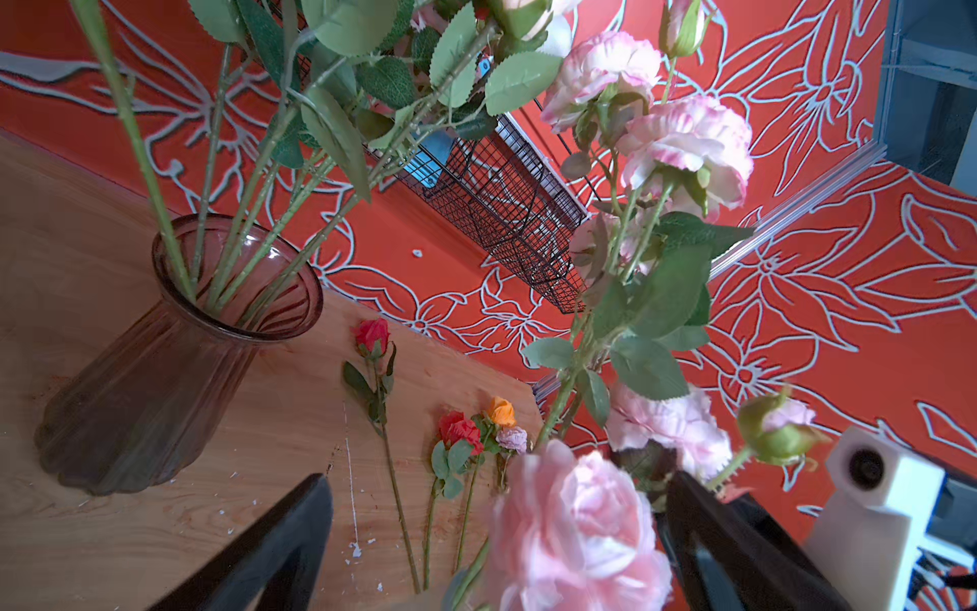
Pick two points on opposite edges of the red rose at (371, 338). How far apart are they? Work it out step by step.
Real size: about 5.8 cm
Edge pixels: (369, 320), (375, 358)
Size in the image = sqrt((375 - 369)^2 + (358 - 320)^2) = 38 px
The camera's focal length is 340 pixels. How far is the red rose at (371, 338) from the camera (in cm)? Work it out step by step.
Depth = focal length * real size / size in the image = 340 * 5.8 / 38 = 51.9 cm
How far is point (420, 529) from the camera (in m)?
0.454
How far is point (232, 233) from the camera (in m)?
0.219
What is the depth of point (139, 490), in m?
0.274
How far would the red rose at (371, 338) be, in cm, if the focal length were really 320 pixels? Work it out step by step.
Depth = focal length * real size / size in the image = 320 * 5.8 / 38 = 48.8 cm
